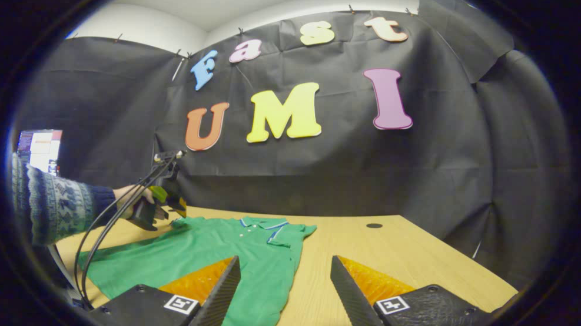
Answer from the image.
The spot at pixel <238, 276> and the spot at pixel <322, 189>: which one is nearer to the camera? Reply in plain English.
Pretty sure it's the spot at pixel <238, 276>.

Distance, the spot at pixel <312, 148> to the spot at pixel <233, 56>? Reply in plain English.
90.7 cm

Guess how far the spot at pixel <298, 298> is from the lens. Reply in plain English.
About 20.7 cm from the camera.

The spot at pixel <233, 56> is it farther from camera than the spot at pixel <312, 148>?
yes

